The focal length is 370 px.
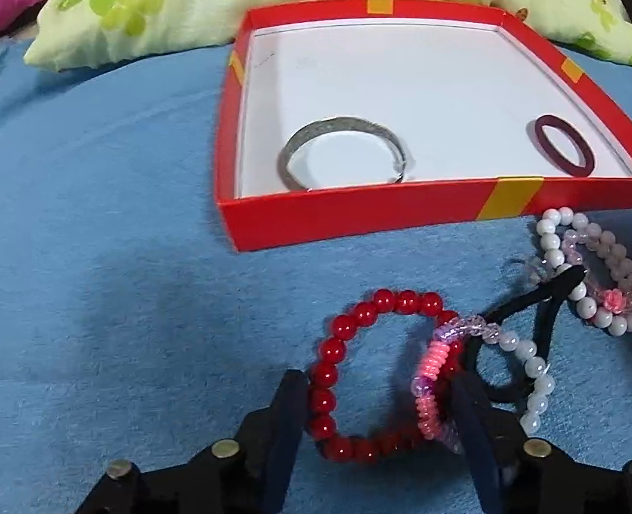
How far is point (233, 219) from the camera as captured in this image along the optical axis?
0.142 m

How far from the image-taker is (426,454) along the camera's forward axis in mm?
109

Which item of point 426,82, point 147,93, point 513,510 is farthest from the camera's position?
point 147,93

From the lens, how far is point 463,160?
0.183 m

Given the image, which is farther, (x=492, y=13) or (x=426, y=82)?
(x=492, y=13)

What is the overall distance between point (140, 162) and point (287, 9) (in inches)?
8.14

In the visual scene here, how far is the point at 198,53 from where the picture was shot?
300 mm

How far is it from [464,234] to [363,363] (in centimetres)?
7.7

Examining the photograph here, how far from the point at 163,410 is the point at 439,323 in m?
0.112

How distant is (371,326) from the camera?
5.41 inches

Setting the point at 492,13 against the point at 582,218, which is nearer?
the point at 582,218

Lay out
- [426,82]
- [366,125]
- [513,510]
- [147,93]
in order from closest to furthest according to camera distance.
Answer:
[513,510]
[366,125]
[426,82]
[147,93]

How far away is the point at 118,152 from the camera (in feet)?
0.715

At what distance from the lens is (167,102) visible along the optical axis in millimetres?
248

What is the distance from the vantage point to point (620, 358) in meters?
0.117

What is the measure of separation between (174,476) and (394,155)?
0.565 feet

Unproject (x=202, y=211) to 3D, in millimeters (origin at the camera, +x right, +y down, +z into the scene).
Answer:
(-57, -23, 178)

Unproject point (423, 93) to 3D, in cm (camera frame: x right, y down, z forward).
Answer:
(6.8, -11.2, 22.3)

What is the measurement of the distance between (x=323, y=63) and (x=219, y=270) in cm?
18.6

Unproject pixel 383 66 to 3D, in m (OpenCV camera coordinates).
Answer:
(0.045, -0.145, 0.247)

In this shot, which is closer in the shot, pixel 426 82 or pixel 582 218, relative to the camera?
pixel 582 218

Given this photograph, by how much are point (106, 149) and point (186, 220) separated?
4.48 inches

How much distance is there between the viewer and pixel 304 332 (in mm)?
138
